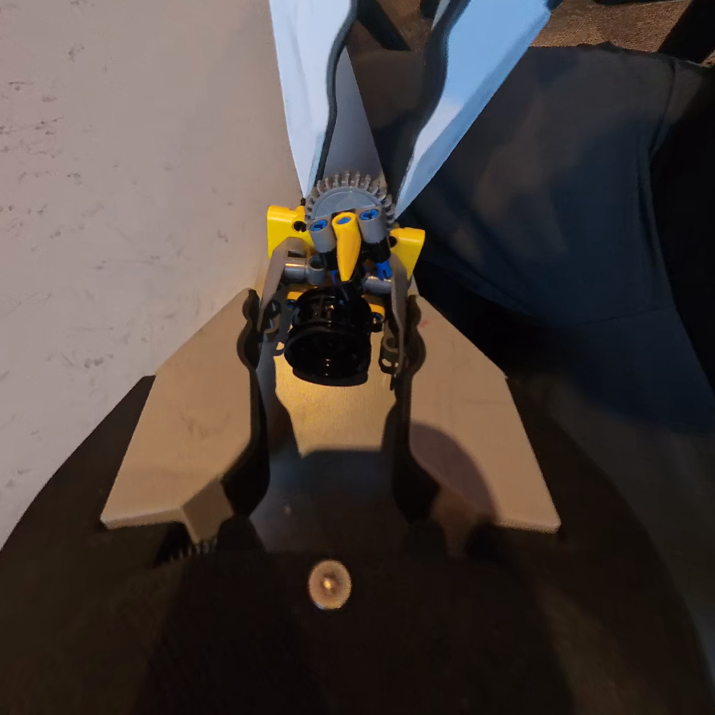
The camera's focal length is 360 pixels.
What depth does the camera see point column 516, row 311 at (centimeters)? 31.6 cm.
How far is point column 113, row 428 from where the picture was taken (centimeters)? 7.5 cm.
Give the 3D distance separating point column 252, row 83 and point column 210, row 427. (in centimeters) 17.5 cm.
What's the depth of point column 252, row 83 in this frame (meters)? 0.166 m.
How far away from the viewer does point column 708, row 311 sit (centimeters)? 24.3 cm.
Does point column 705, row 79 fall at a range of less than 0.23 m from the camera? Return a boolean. False
